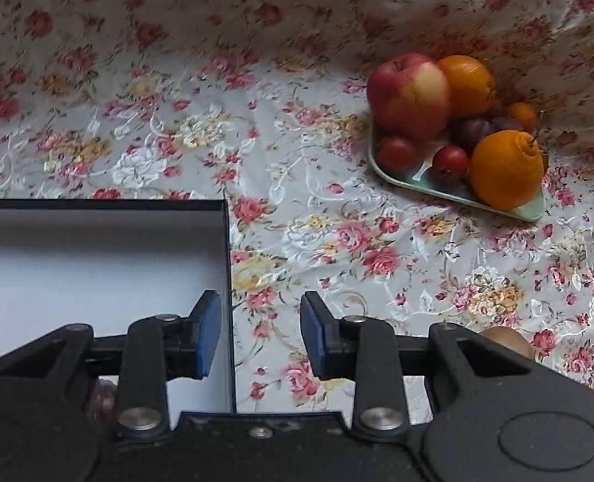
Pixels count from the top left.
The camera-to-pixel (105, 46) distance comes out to 328 mm.
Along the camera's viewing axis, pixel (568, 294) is 317 mm out.
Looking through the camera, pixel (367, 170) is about 345 mm away.
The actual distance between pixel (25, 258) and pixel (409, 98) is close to 315 mm.
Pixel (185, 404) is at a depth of 234 mm.
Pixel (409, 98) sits 305 mm from the camera.
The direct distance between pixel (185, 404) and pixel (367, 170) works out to 234 mm.
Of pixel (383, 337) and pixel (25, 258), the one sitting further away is pixel (25, 258).
